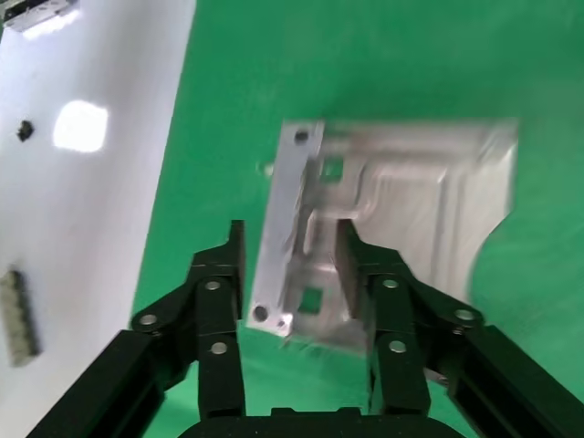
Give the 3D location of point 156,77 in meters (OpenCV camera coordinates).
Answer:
(-0.137, -0.144, 0.393)

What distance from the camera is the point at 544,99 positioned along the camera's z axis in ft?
0.692

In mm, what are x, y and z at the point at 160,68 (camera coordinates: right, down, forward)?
(-133, -151, 392)

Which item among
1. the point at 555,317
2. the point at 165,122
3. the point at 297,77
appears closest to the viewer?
the point at 555,317

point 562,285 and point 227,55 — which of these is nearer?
point 562,285

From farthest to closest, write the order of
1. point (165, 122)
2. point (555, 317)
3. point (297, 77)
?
point (165, 122)
point (297, 77)
point (555, 317)

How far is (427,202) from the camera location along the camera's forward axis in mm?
214

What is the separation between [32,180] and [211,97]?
318mm

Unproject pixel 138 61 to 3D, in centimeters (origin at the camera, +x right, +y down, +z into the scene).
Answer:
(-16.1, -16.5, 40.4)

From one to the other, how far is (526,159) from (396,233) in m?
0.074

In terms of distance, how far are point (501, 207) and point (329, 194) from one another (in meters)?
0.087

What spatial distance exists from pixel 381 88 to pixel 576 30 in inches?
3.84

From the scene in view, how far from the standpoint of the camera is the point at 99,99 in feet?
1.390

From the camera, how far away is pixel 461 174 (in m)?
0.211

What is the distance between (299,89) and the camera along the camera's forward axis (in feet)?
0.856

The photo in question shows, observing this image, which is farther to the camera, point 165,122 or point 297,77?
point 165,122

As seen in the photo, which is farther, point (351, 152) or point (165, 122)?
point (165, 122)

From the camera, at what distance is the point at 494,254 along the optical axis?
0.205m

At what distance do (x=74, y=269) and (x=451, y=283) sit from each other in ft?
1.271

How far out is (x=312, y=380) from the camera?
22.6cm

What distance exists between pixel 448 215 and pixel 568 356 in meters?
0.082

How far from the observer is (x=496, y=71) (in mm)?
221

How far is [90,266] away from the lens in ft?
1.346
